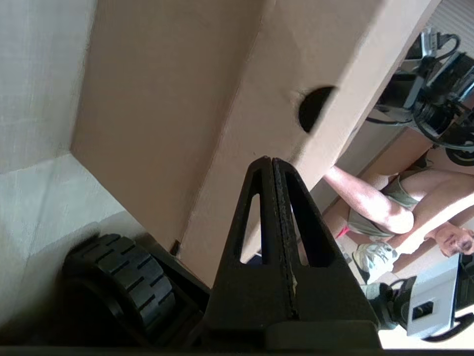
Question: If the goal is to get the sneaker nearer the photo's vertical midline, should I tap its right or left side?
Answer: right

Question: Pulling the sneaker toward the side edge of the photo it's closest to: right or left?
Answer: right

